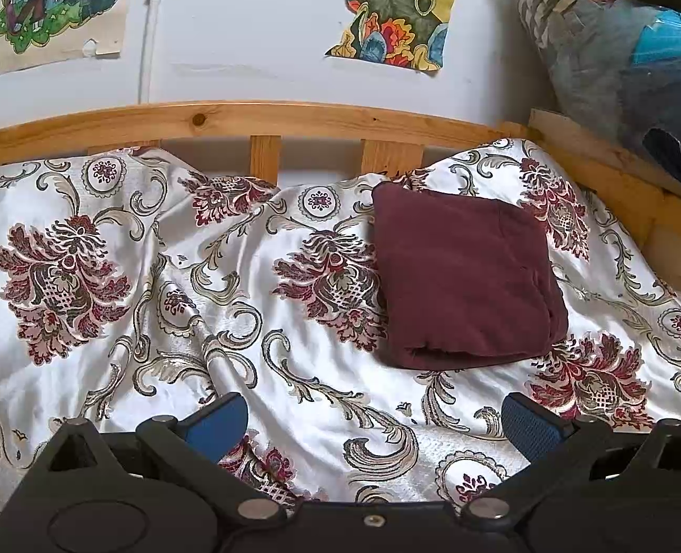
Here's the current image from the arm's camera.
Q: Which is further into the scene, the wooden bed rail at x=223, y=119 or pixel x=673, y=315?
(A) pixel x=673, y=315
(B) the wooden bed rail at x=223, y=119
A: (B) the wooden bed rail at x=223, y=119
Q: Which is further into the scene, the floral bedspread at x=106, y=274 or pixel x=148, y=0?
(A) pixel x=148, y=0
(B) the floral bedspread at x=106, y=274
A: (A) pixel x=148, y=0
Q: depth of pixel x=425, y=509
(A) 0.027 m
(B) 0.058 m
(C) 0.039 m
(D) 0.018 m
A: (B) 0.058 m
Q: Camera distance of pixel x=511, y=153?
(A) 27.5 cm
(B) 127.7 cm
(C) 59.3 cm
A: (C) 59.3 cm
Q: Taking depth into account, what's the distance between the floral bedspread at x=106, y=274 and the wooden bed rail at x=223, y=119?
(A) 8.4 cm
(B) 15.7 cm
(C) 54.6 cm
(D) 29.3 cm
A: (D) 29.3 cm
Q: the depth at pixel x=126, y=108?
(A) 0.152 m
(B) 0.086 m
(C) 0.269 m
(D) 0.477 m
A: (D) 0.477 m
